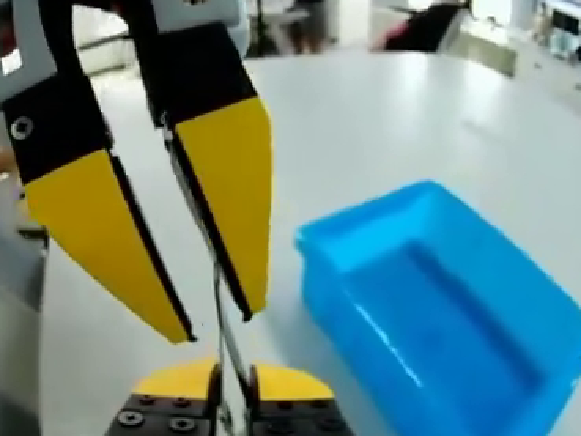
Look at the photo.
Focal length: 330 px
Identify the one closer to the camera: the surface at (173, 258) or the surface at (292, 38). surface at (173, 258)
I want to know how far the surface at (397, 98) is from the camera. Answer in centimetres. 53.3
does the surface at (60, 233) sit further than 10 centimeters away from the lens Nope.
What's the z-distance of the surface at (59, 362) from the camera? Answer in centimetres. 15.4
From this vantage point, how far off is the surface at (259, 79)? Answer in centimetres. 57.9
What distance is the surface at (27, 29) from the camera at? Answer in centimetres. 5.1
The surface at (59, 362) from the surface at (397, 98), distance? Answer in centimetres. 58.2
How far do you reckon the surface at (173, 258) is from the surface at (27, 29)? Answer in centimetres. 20.0
